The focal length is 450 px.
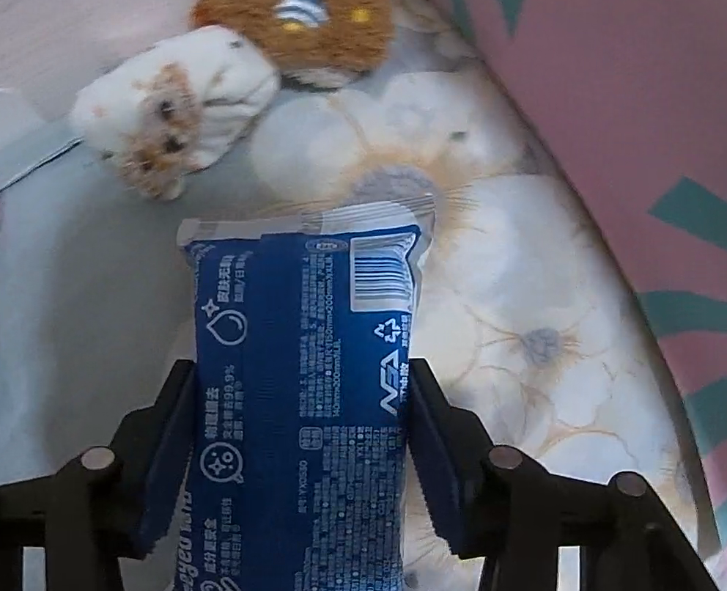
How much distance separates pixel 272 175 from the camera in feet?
0.50

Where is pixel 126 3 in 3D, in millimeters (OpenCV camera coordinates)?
(-90, -114, 132)

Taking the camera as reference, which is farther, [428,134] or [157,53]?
[428,134]

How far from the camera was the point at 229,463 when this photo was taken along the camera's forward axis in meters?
0.10

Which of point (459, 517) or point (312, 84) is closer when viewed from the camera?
point (459, 517)

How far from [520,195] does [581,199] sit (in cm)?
2.3

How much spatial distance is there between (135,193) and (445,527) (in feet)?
0.50

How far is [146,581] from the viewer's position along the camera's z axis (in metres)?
0.12

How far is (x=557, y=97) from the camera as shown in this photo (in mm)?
127

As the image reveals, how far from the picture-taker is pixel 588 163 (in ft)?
0.42

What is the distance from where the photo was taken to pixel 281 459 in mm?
102

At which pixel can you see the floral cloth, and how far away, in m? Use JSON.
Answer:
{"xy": [532, 311], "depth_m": 0.139}

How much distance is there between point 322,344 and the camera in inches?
4.18

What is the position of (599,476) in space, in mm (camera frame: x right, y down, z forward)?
(79, 60, 125)

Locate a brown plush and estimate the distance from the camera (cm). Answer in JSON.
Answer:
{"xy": [297, 12], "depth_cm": 12.8}

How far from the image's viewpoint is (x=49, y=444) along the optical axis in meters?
0.13

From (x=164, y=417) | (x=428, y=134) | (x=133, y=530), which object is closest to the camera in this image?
(x=133, y=530)

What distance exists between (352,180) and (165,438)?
10.4 centimetres

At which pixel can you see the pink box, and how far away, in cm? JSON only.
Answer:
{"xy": [662, 107], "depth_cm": 8.7}

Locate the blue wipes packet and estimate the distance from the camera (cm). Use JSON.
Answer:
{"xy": [297, 400], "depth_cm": 10.4}

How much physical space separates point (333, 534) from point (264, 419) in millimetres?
34
